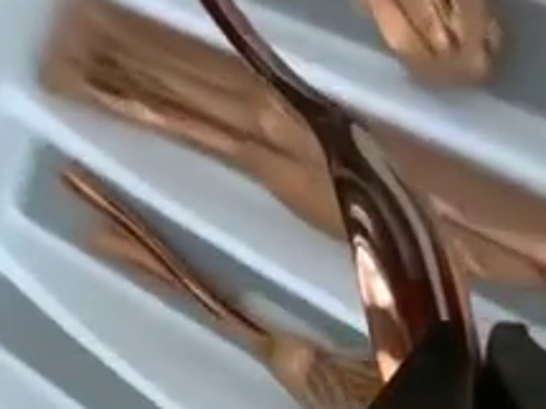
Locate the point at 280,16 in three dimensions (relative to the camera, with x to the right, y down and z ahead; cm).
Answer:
(0.4, -6.7, 29.5)

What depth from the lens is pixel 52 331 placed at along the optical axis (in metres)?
0.353

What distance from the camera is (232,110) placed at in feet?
0.990

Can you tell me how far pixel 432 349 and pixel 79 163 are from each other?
272 millimetres

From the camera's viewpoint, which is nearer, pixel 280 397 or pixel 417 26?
pixel 417 26

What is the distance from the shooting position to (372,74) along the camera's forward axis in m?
0.269

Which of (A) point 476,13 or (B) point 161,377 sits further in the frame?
(B) point 161,377

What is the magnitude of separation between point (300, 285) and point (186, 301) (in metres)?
0.061

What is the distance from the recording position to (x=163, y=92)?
0.318 meters

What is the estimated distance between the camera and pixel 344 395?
0.271 m

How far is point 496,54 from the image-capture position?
0.242 m

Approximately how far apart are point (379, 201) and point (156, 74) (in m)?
0.212

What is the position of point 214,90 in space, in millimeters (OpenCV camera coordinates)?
(-20, -42, 306)

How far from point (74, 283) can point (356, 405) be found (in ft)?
0.440

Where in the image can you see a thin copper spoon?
[242,41]

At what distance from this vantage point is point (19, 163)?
36.2cm

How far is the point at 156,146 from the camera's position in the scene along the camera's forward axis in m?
0.321
